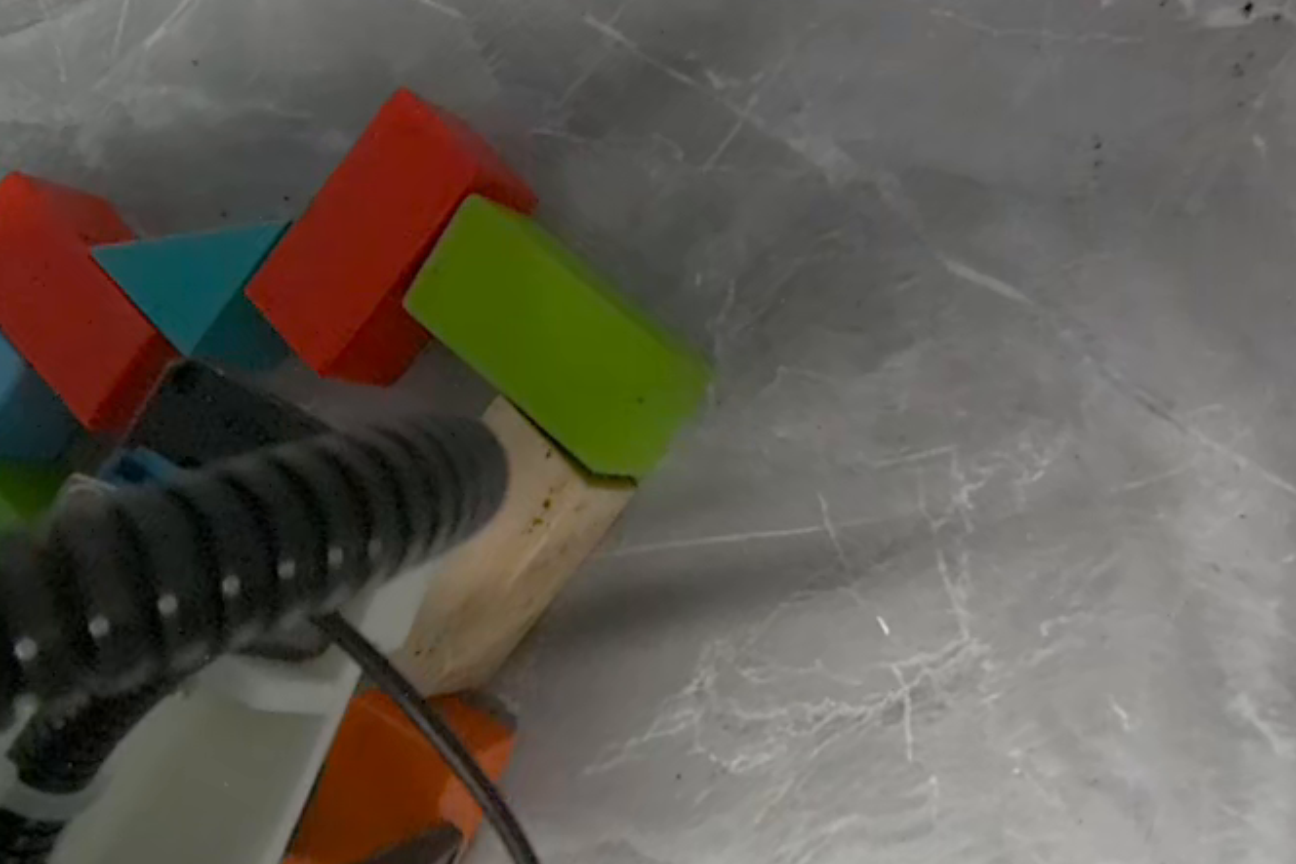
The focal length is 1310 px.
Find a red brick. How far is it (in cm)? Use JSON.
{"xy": [332, 279], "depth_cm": 30.2}
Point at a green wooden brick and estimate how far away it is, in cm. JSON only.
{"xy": [514, 305], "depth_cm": 28.9}
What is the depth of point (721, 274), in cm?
30.9
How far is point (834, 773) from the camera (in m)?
0.297
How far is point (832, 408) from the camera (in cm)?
30.1
